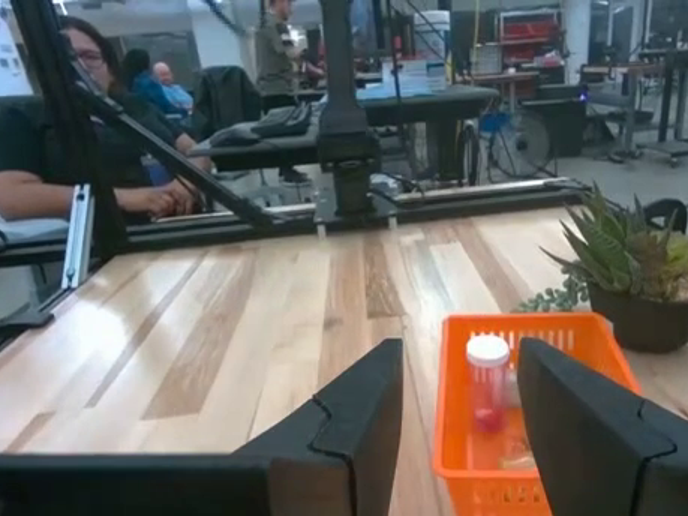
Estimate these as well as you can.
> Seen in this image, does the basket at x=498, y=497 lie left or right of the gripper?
right
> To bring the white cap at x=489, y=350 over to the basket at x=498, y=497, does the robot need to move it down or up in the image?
down
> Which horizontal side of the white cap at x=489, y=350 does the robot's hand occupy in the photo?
left
